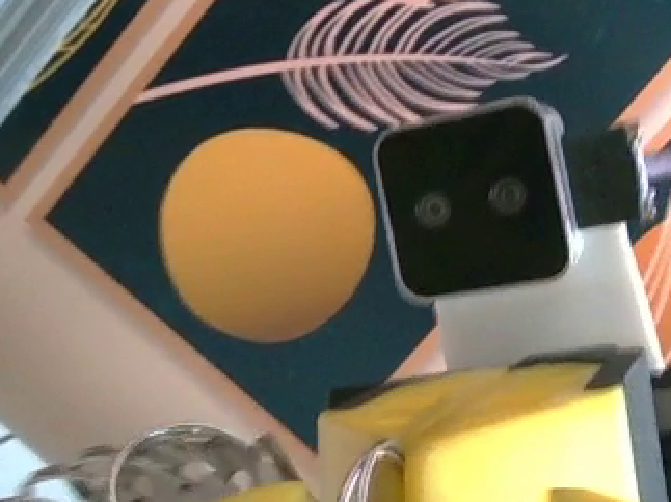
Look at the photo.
- How much distance lies between the surface at (210, 46) and the surface at (242, 241), point to point? Reply in plain English.
- A straight line from the surface at (210, 46) to the surface at (242, 241) would be 16.1 cm long.
- What is the distance between the camera and the surface at (5, 270)? Reply in plain English.
- Seen from the camera, the surface at (5, 270) lies at a depth of 72.8 cm.
- How far do you reckon the surface at (296, 94) is from the surface at (19, 110)? Reply in plain English.
- A string stretched from the surface at (296, 94) to the surface at (19, 110) would measure 23.6 cm.
- Estimate the camera's range to the surface at (19, 110). Reply in plain English.
- Seen from the camera, the surface at (19, 110) lies at a depth of 71.2 cm.
